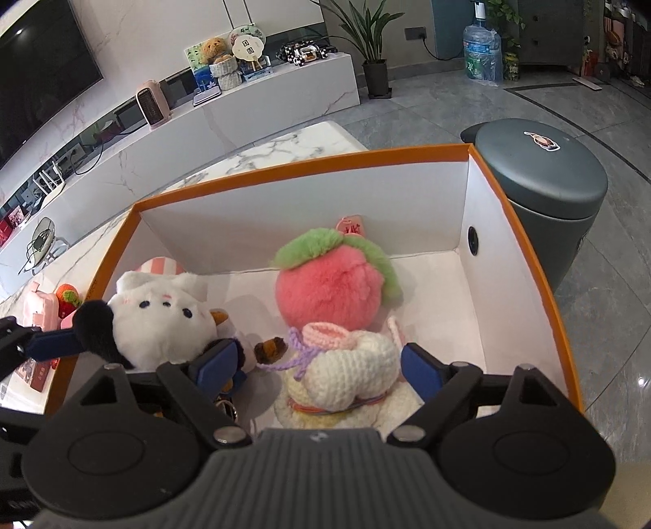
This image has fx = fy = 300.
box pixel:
(505, 271)
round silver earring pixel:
no round silver earring in view
